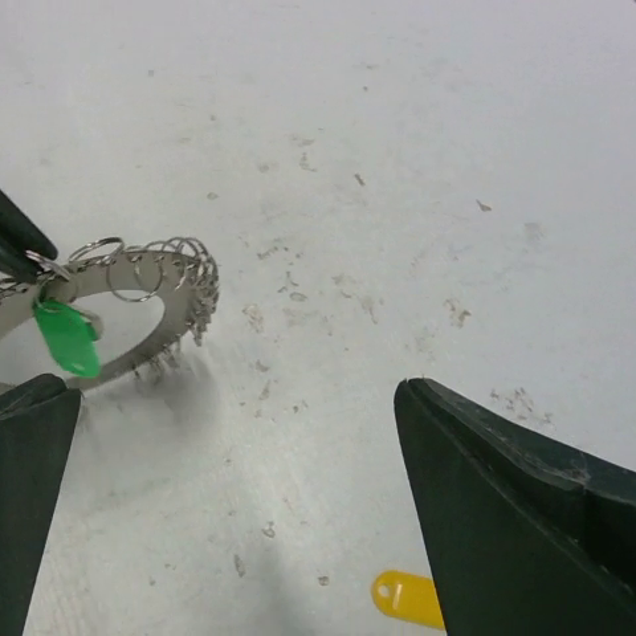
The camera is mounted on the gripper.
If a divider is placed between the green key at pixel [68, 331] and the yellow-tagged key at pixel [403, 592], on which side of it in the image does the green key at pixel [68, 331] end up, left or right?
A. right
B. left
B

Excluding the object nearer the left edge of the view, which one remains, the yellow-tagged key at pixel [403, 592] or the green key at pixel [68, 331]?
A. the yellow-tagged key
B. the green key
A

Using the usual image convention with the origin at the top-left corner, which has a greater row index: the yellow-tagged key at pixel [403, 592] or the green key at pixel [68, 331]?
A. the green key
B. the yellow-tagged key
B

